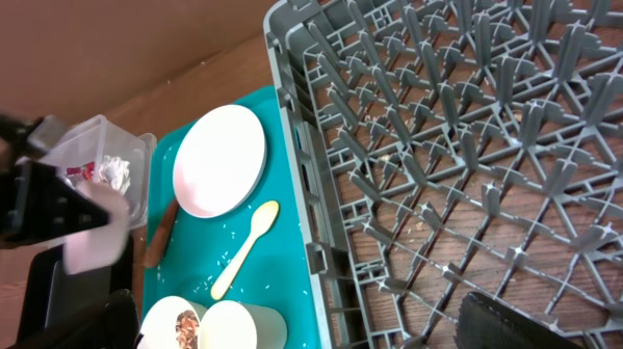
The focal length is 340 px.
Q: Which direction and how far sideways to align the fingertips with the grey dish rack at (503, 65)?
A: 18.2 cm to the right
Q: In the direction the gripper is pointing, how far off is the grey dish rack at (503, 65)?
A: about 24.3 cm
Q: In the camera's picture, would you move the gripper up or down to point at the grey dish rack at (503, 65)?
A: up
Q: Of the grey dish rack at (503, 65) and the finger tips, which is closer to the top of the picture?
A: the grey dish rack at (503, 65)
